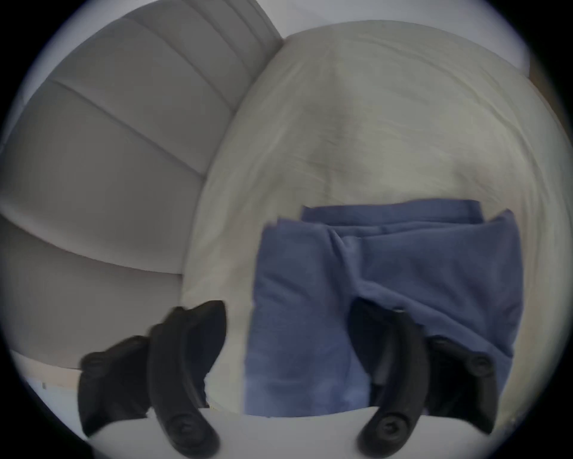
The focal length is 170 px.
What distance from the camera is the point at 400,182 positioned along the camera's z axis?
12.4 cm

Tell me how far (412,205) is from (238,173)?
0.20 metres

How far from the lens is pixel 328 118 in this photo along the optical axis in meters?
0.18

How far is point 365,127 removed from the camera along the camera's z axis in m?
0.15

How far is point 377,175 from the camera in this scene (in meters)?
0.14

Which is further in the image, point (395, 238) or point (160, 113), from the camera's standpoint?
point (160, 113)

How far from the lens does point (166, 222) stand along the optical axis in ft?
0.63

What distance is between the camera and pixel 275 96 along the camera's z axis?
23.9 cm

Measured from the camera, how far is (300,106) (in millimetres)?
202

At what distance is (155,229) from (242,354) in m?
0.18

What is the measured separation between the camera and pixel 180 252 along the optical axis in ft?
0.69

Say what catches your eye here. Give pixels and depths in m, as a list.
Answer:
- shirt (402, 273): 0.105 m

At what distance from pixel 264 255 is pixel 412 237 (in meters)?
0.13

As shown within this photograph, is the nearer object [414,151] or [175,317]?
[175,317]

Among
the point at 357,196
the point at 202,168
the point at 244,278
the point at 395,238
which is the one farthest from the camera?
the point at 202,168

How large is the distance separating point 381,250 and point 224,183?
0.21m

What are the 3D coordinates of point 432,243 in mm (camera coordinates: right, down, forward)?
(111, 10, 99)

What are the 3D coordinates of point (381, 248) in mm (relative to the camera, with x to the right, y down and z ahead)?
(73, 14, 117)
